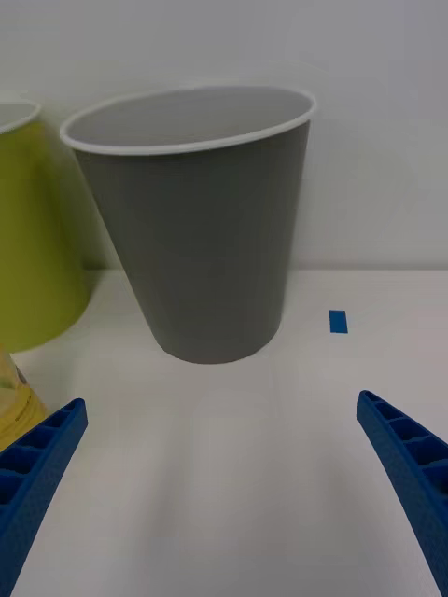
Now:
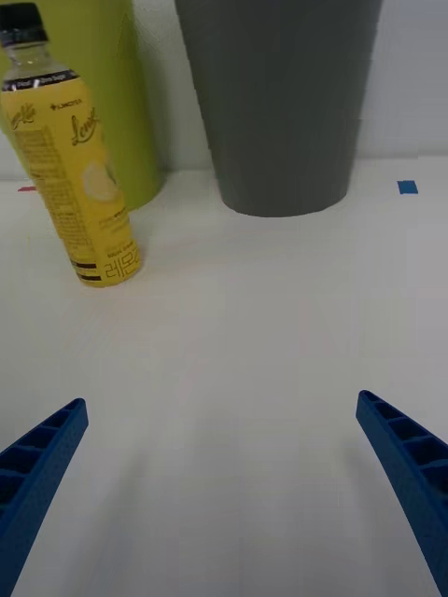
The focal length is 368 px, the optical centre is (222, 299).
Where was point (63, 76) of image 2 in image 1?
out of view
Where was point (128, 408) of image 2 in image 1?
out of view
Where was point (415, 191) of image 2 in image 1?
[345, 330]
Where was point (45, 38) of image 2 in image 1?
out of view
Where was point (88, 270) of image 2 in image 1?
out of view
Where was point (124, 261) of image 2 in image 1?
hidden
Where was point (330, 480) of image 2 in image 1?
out of view
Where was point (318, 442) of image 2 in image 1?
out of view
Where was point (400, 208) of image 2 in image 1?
[328, 359]
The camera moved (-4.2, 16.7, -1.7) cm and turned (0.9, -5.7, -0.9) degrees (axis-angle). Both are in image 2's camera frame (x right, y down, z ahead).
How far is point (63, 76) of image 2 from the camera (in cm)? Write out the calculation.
In image 1: out of view, so can't triangulate
Depth by eye ≈ 24.8 cm
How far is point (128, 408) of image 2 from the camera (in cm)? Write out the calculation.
In image 1: out of view, so can't triangulate
Depth by eye ≈ 22.8 cm
